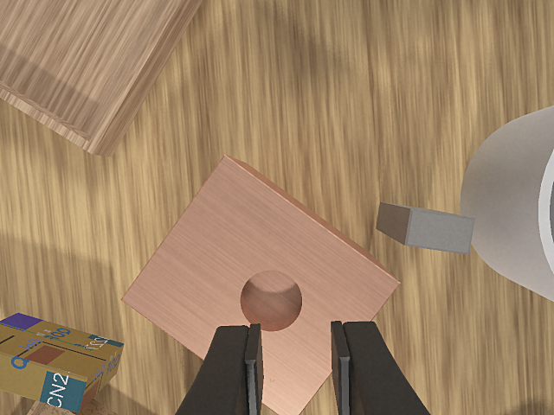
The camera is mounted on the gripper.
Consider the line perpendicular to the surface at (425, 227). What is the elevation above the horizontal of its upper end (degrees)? 90°
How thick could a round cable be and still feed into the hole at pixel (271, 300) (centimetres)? 2.2 cm
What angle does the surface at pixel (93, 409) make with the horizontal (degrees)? 90°
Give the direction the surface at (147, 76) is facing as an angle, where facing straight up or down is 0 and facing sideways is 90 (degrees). 90°
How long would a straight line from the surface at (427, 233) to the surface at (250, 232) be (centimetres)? 6.4 cm
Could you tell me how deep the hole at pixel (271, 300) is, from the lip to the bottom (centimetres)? 1.1 cm
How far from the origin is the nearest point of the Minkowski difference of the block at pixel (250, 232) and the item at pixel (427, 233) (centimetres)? 1.2 cm
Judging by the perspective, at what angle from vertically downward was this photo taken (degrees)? 4°
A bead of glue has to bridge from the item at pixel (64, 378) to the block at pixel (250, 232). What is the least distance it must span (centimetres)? 4.8 cm
